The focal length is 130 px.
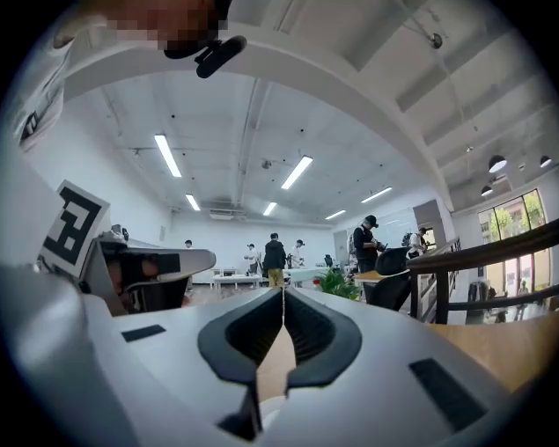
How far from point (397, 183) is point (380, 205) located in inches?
44.20

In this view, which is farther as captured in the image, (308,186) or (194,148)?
(308,186)

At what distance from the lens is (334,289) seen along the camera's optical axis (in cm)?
53.5

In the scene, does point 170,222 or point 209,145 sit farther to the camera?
point 170,222

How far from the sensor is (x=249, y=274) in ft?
8.35

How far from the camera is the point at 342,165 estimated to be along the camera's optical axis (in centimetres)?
364.3

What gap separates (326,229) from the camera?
21.687 feet

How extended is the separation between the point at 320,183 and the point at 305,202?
1610mm

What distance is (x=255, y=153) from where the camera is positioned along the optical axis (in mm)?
3138

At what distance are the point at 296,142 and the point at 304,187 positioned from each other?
7.062ft

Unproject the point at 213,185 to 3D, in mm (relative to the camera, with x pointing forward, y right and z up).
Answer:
(4059, -2181, 1262)

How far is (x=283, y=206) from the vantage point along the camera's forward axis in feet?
20.62

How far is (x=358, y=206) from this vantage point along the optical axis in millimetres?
5569

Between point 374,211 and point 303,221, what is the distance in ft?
10.68

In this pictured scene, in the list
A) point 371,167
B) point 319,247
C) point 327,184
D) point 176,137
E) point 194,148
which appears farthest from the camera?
point 319,247

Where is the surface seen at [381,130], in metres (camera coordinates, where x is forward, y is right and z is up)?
(0.936, 0.985, 0.907)

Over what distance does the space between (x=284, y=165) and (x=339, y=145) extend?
1.57 metres

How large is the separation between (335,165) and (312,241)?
372.9cm

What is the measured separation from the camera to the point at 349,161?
3.44m

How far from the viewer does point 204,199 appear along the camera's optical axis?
192.01 inches

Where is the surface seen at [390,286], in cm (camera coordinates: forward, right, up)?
(56.8, 61.6, -35.3)

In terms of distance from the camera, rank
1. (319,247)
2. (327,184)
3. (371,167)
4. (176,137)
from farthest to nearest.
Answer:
1. (319,247)
2. (327,184)
3. (371,167)
4. (176,137)
